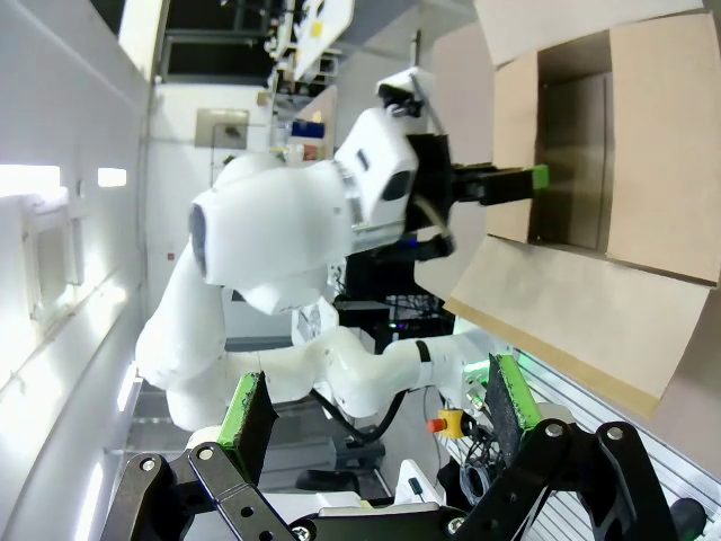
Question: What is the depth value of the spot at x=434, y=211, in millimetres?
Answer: 360

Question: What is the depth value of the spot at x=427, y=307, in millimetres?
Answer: 2422

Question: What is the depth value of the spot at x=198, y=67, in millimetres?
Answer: 4638

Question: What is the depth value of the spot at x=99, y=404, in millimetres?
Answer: 3088

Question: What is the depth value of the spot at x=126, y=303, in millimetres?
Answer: 4197

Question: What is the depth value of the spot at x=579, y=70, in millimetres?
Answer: 456

